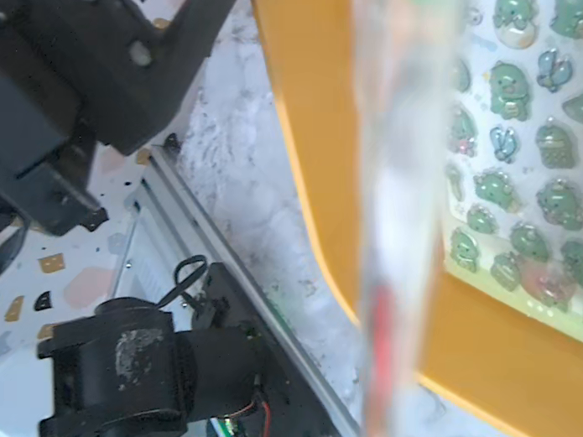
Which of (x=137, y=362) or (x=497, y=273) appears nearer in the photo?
(x=497, y=273)

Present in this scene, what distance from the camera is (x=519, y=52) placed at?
0.556ft

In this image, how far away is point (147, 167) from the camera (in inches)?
28.41

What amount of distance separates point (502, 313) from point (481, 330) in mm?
11

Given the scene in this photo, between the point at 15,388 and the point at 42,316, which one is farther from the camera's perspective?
the point at 42,316

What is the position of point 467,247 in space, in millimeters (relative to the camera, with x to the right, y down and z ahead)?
(73, 11, 226)

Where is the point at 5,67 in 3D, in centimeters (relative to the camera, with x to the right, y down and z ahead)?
(-6.3, -3.3, 13.7)

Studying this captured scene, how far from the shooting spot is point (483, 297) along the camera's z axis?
0.760 feet

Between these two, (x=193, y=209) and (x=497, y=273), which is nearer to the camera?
(x=497, y=273)

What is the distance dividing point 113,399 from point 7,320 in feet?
1.409

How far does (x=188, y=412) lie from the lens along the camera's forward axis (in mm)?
440

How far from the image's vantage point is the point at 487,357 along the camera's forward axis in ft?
0.708

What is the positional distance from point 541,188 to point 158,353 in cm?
29.6

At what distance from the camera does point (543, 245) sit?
0.637ft

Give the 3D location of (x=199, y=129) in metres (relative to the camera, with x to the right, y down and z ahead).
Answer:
(-0.094, -0.092, 0.624)

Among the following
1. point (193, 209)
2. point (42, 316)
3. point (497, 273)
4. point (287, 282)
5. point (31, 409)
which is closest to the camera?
point (497, 273)

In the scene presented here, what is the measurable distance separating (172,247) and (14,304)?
0.228m

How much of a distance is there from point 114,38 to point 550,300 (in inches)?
6.65

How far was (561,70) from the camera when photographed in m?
0.161

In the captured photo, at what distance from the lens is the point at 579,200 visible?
0.175 m

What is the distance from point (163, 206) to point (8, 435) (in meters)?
0.327

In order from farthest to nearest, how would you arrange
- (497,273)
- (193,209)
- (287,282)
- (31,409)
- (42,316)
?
(42,316) → (193,209) → (287,282) → (31,409) → (497,273)

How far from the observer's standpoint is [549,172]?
0.588 ft
